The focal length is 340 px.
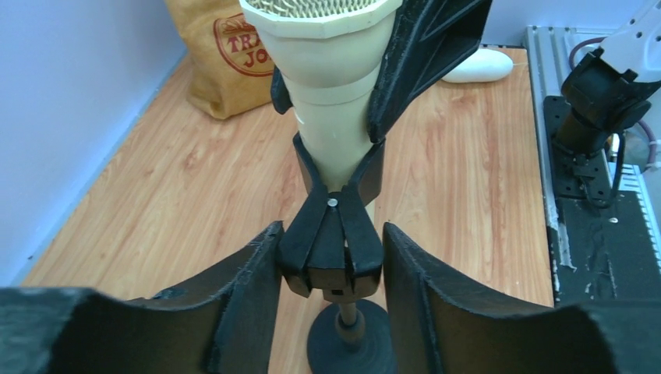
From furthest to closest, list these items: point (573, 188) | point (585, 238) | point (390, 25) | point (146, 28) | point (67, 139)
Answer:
point (146, 28) > point (67, 139) > point (573, 188) > point (585, 238) > point (390, 25)

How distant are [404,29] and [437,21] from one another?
2.2cm

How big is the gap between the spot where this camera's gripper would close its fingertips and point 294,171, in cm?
39.7

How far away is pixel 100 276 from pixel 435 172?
1.662ft

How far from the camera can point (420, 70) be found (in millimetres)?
138

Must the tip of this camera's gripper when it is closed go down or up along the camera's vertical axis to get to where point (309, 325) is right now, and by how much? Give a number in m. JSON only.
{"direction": "down", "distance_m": 0.147}

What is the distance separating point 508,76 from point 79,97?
2.435 ft

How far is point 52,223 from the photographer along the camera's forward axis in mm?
526

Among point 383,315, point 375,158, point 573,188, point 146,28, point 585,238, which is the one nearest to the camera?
point 375,158

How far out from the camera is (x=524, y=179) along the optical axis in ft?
1.612

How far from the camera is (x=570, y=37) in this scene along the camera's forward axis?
65.4 centimetres

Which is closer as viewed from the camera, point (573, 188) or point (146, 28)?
point (573, 188)

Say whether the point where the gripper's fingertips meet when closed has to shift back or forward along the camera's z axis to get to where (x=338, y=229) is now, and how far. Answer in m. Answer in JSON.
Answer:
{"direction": "back", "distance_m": 0.024}

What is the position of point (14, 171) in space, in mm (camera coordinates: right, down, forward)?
(-457, -27, 473)

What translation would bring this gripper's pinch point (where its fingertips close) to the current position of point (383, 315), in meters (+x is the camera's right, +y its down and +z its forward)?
(0.057, 0.130, 0.248)

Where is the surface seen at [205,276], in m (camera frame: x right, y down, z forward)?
(-0.034, 0.023, 0.087)

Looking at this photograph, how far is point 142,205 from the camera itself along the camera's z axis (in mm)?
529

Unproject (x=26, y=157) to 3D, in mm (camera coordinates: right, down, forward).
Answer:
(-452, -47, 485)

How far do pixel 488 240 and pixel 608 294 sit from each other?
0.142 meters

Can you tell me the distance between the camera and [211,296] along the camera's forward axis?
7.0cm

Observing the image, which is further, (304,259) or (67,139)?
(67,139)

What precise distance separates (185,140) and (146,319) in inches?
24.16

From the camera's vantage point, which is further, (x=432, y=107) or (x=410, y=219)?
(x=432, y=107)

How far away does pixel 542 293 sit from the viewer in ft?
1.324

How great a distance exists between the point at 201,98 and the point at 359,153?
1.856 feet

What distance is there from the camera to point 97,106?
22.84 inches

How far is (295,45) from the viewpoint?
0.317 feet
